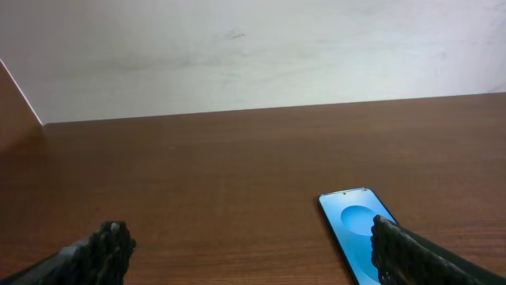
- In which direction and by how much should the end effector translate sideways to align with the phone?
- 0.125 metres to the right
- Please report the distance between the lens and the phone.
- Roughly 0.324 metres
